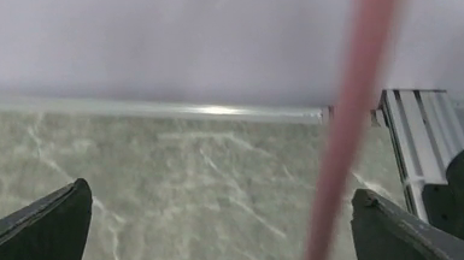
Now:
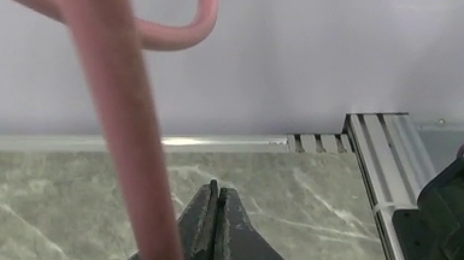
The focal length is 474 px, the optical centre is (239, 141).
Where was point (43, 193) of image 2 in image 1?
[87, 152]
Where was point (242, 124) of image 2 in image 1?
[278, 96]
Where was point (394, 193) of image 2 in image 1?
[425, 167]
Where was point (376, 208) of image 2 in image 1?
[406, 182]
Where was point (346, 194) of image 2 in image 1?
[377, 166]
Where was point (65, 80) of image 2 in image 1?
[109, 46]
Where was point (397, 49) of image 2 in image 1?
[436, 25]
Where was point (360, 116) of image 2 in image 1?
[397, 92]
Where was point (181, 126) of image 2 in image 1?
[218, 96]
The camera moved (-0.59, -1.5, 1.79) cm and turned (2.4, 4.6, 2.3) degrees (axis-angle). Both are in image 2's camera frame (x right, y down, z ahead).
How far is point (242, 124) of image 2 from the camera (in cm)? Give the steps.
Match in image 1: (278, 96)
Lens distortion: small
Corrected for the turn = (278, 96) rotated by (-2.4, -4.6, -2.3) degrees = (238, 115)
Parallax in y = 115 − 124 = -9 px, too small to triangulate
Depth ≈ 70.2 cm
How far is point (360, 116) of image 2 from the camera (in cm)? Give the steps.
Match in image 1: (397, 92)
Lens distortion: small
Corrected for the turn = (397, 92) rotated by (-2.4, -4.6, -2.3) degrees = (354, 108)
Parallax in y = 108 − 116 = -8 px, too small to triangulate
Depth ≈ 69.9 cm
